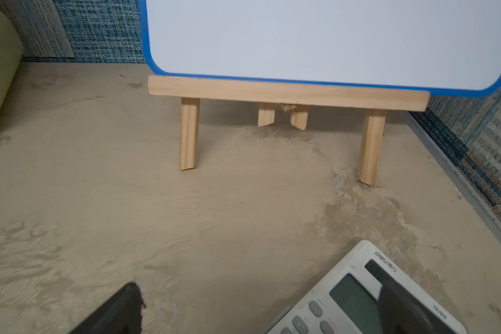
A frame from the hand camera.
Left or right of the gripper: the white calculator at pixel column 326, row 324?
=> right
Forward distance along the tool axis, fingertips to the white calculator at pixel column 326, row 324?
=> 0.031 metres
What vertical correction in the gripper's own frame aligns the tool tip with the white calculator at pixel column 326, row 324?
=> 0.065 metres down
